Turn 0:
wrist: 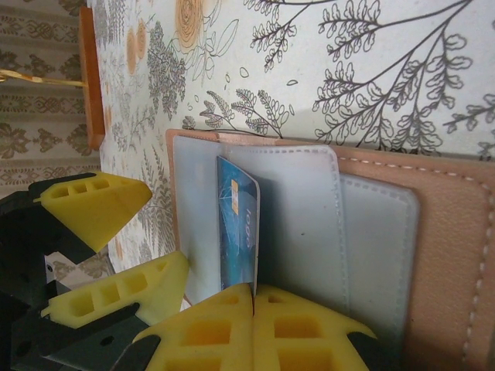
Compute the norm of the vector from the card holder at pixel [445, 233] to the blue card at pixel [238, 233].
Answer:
about 69 mm
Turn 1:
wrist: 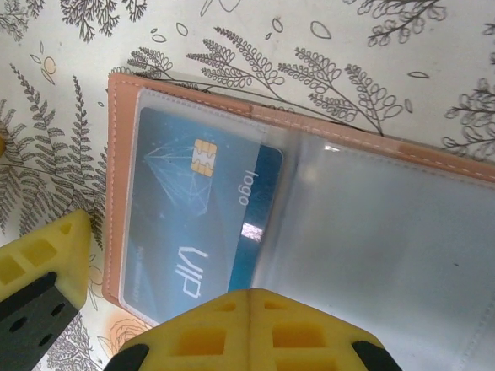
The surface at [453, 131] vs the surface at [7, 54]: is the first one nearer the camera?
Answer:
yes
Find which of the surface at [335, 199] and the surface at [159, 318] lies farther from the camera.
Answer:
the surface at [159, 318]
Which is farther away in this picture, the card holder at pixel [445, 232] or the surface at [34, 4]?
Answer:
the surface at [34, 4]
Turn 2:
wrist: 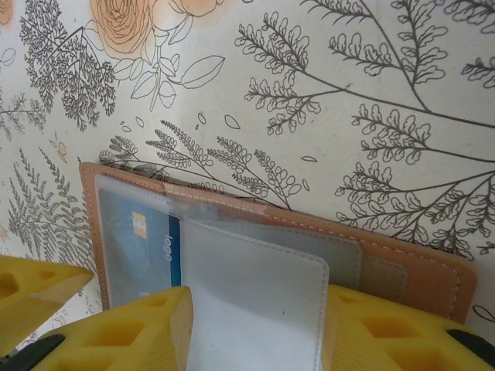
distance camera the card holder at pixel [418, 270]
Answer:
about 79 mm
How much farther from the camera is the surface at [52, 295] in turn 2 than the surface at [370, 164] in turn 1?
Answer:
36 mm
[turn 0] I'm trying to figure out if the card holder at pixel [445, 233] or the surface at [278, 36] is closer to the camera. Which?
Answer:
the card holder at pixel [445, 233]
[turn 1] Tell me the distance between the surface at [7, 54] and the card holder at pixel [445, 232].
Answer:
about 195 mm
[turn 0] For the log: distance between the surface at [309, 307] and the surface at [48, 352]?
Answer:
about 107 mm
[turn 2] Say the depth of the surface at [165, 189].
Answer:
about 124 mm
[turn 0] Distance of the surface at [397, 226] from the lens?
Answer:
about 64 mm
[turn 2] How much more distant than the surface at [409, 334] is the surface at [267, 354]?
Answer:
about 39 mm
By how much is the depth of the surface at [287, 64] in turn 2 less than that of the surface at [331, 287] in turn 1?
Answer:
20 mm
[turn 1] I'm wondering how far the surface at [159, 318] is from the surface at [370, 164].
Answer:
about 110 mm
